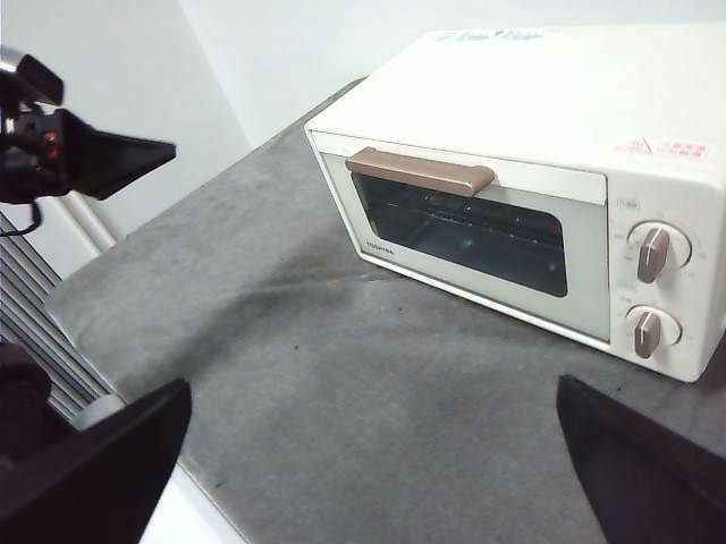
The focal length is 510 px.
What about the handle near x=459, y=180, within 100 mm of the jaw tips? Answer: No
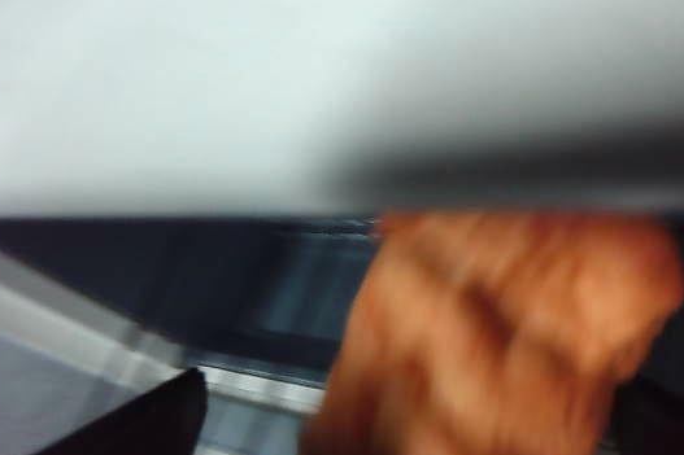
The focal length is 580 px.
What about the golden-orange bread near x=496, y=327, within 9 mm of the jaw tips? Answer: No
